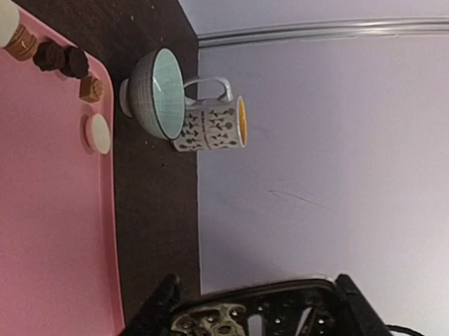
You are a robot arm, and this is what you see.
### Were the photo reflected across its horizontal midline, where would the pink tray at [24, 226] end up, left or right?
left

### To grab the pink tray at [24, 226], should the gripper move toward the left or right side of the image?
left

